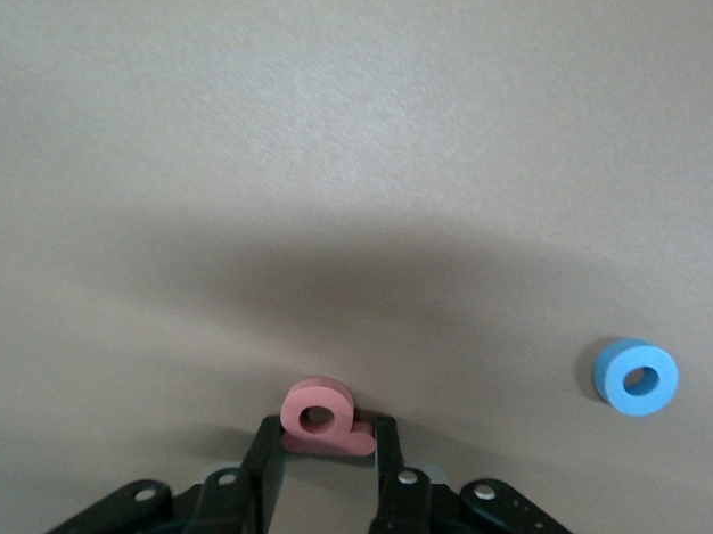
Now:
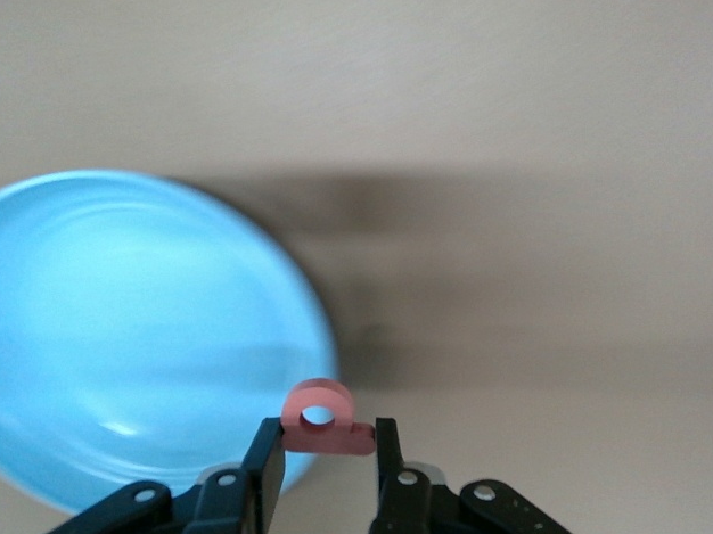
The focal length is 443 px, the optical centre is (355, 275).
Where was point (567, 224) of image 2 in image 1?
[22, 262]
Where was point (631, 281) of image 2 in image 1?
[113, 371]
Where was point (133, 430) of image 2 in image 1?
out of view
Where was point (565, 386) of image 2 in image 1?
[16, 502]
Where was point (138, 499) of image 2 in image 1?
on the gripper
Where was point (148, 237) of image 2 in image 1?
out of view
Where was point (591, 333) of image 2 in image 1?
[55, 431]
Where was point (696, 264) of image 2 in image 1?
[204, 373]
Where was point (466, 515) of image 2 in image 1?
on the gripper
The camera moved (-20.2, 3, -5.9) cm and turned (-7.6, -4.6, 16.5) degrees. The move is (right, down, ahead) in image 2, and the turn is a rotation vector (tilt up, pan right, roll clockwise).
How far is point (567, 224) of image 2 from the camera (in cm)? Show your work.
In image 1: (22, 262)
Lens distortion: small
Without the rotation = (22, 262) rotated by (7.6, 4.6, -16.5) degrees = (76, 291)
Shift in x = 76 - 567 = -491 px
Pixels from centre = 76 - 355 = -279 px
Depth = (focal length * move right - pixels from centre * move ahead) / shift = (443 * (-20.2) - (-279) * (-5.9)) / (-491) = (-8948.6 - 1646.1) / (-491) = -10594.7 / (-491) = 21.6 cm
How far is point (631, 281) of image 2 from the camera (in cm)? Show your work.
In image 1: (113, 371)
Lens distortion: small
Without the rotation = (113, 371) rotated by (7.6, 4.6, -16.5) degrees = (189, 365)
Shift in x = 189 - 631 = -442 px
Pixels from centre = 189 - 355 = -166 px
Depth = (focal length * move right - pixels from centre * move ahead) / shift = (443 * (-20.2) - (-166) * (-5.9)) / (-442) = (-8948.6 - 979.4) / (-442) = -9928 / (-442) = 22.5 cm
